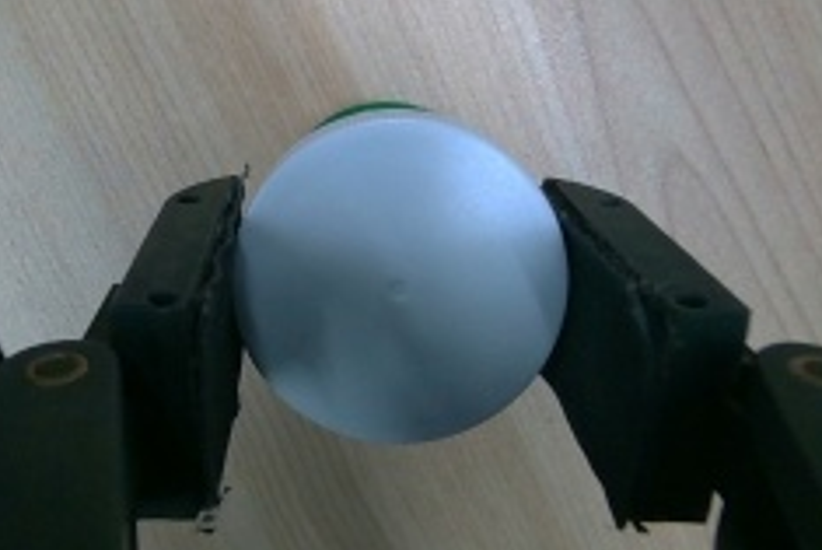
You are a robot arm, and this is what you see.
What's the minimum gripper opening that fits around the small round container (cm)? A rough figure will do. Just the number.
4

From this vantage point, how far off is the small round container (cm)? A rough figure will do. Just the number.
8

